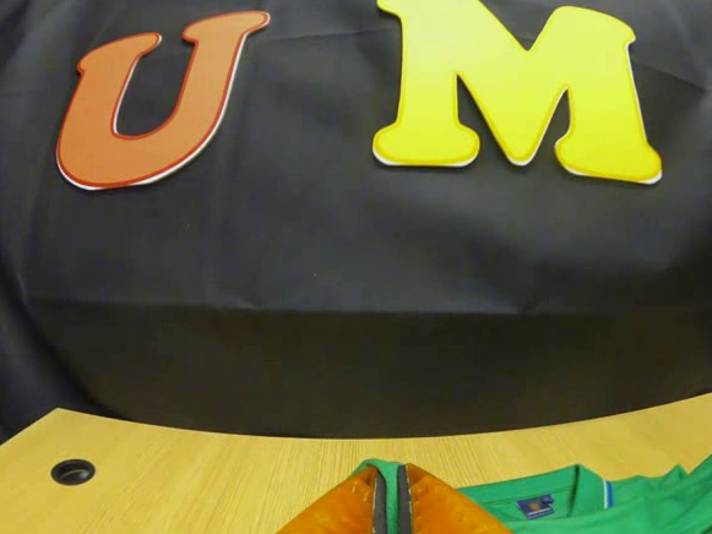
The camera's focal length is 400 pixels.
depth at the counter @ column 153, row 505: 25.3 centimeters
range to the spot at column 175, row 521: 23.7 centimeters
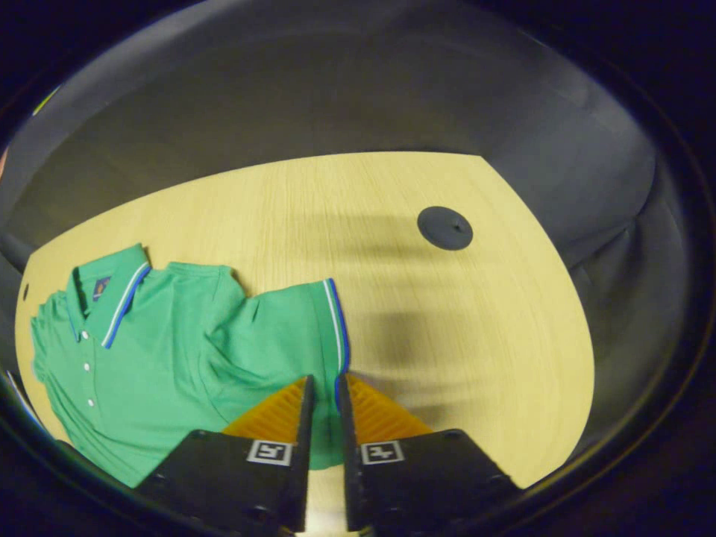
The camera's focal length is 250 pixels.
depth at the green polo shirt @ column 162, row 358: 12.8 centimeters
range to the spot at column 353, row 277: 17.1 centimeters
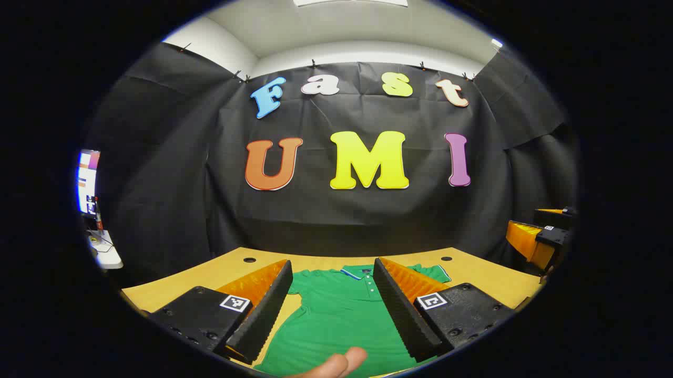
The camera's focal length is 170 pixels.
depth at the spot at column 269, row 275: 10.7 centimeters
range to the spot at column 353, row 170: 70.6 centimeters
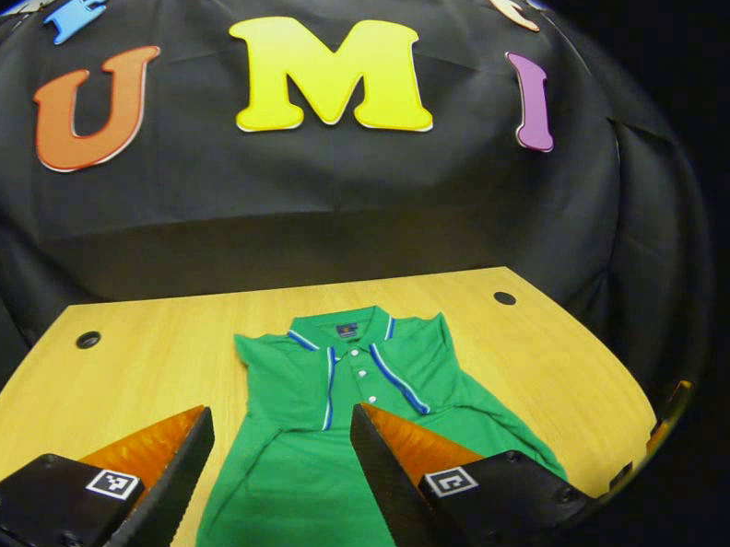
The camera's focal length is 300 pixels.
depth at the spot at column 49, row 277: 36.6 centimeters
range to the green polo shirt @ column 335, row 451: 24.8 centimeters
